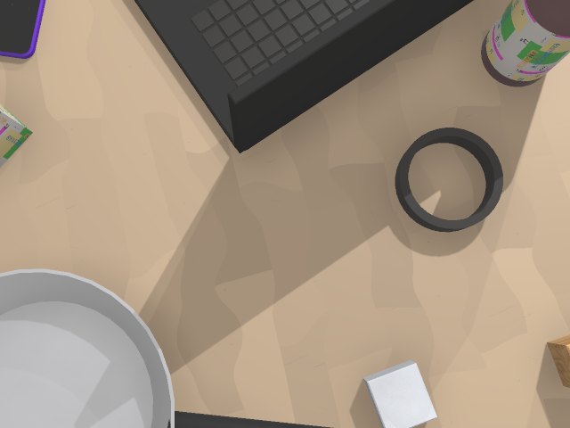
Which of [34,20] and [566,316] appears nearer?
[566,316]

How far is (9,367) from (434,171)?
420 millimetres

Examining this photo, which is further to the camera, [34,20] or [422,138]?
[34,20]

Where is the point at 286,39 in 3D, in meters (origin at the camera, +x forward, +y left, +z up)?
(0.556, -0.001, 0.163)

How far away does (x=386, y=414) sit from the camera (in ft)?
1.618

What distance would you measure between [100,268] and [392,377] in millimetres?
276

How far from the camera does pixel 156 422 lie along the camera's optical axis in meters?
0.507

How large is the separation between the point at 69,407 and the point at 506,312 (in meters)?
0.394

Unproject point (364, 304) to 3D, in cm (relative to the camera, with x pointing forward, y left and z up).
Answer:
(53.4, -7.2, -8.1)

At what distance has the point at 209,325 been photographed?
1.746 feet

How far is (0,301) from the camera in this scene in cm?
51.9

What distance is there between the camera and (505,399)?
20.50 inches

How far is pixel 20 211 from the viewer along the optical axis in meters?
0.548

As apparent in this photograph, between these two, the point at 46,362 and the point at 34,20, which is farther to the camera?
the point at 34,20

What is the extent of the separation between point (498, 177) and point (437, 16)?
15.1 centimetres

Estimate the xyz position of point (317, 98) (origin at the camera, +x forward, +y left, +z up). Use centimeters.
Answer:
(52.8, -2.9, 10.2)

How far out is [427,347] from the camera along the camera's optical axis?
0.528 m

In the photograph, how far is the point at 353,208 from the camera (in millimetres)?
546

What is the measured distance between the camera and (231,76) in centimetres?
55.2

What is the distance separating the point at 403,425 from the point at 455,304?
116mm

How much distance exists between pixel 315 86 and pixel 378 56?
97 millimetres
